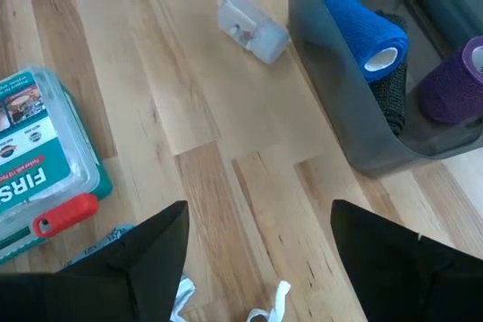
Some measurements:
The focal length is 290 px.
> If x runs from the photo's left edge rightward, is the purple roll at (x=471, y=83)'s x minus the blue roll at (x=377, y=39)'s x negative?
no
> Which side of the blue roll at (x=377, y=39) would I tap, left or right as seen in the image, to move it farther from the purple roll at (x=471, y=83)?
right
